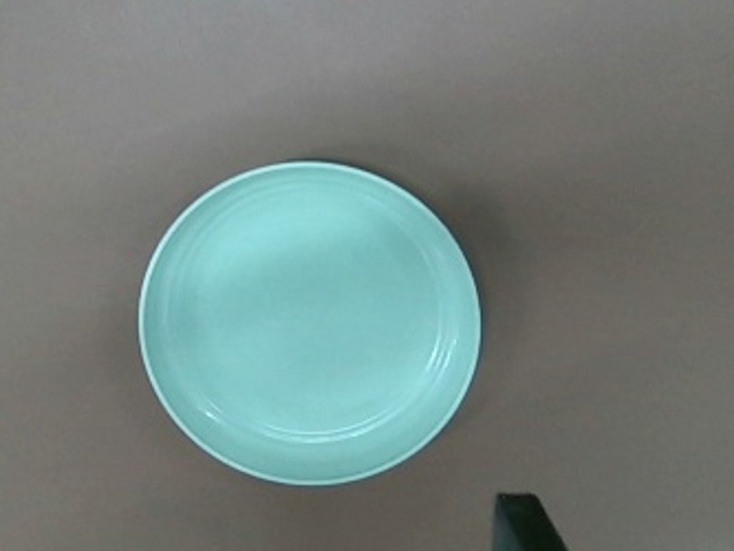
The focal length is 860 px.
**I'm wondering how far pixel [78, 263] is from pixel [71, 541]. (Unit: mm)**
188 mm

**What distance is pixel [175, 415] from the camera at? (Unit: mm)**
508 mm

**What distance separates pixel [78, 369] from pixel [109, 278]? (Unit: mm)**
63 mm

